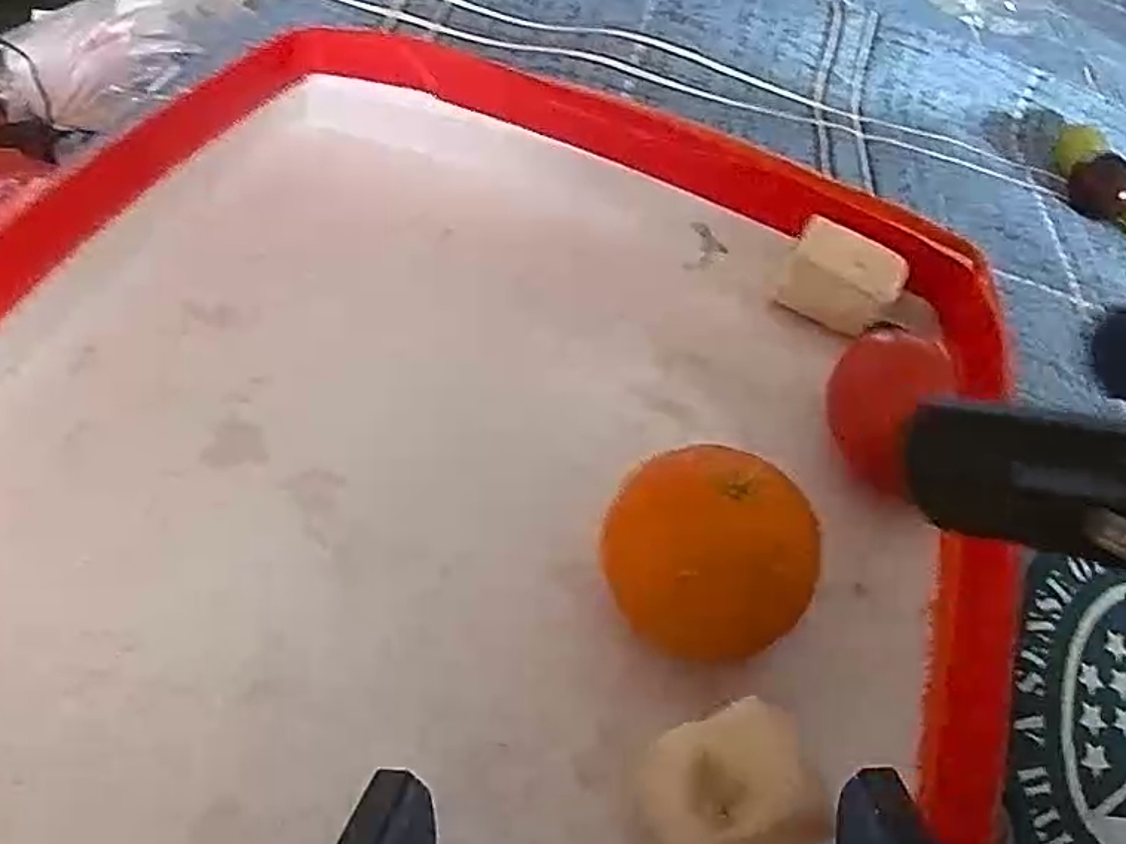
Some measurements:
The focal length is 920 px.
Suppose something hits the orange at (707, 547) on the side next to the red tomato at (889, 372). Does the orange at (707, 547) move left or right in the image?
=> left
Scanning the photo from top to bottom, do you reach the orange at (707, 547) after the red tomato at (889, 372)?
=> yes
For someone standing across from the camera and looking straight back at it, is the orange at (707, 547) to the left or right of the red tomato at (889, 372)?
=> right
